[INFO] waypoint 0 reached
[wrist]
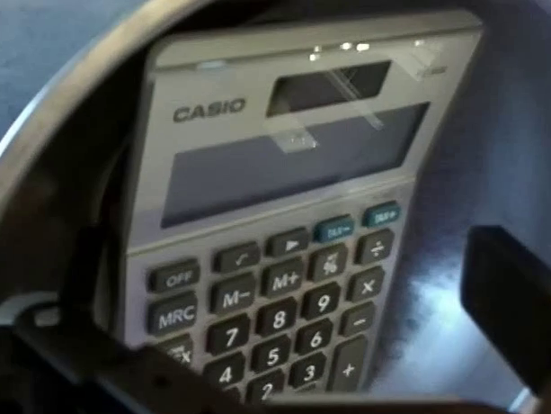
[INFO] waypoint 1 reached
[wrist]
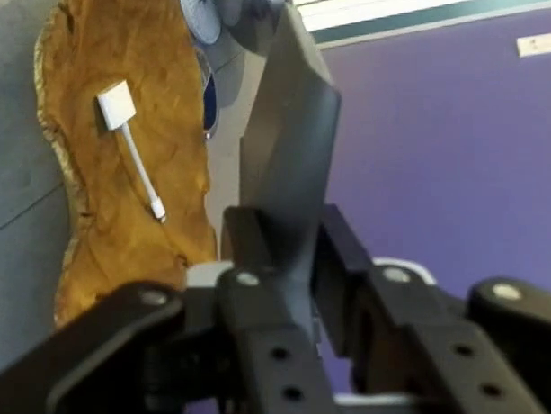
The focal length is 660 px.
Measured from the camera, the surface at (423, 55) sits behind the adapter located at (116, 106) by 1268 mm.
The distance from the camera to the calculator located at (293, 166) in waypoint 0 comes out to 163 mm.
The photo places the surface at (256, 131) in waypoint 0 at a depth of 146 mm.
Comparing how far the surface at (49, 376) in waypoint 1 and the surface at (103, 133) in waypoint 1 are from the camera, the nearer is the surface at (49, 376) in waypoint 1.
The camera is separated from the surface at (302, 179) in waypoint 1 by 154 mm.
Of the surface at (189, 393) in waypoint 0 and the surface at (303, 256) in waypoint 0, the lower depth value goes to the surface at (189, 393) in waypoint 0.
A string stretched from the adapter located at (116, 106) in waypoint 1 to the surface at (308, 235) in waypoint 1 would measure 326 mm.
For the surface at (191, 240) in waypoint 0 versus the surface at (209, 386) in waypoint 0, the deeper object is the surface at (191, 240) in waypoint 0.
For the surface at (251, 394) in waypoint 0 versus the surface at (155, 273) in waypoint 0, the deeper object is the surface at (251, 394) in waypoint 0.
